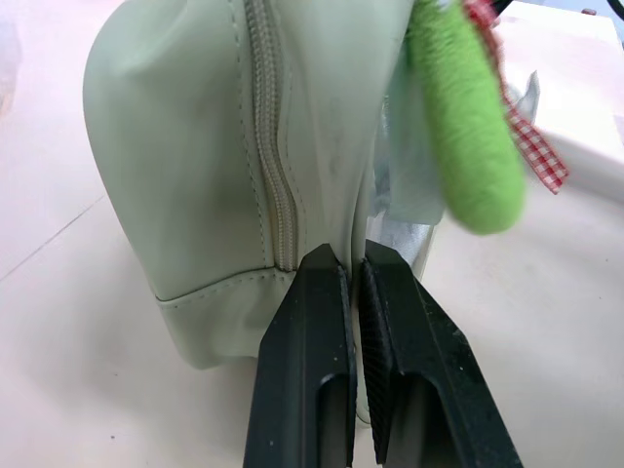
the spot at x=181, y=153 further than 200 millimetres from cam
no
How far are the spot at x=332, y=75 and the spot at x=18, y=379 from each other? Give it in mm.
186
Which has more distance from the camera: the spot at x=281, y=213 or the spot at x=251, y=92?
spot at x=281, y=213
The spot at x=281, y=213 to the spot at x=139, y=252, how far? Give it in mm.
45
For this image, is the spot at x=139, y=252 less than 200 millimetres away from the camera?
yes
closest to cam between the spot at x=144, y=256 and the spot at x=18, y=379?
spot at x=144, y=256
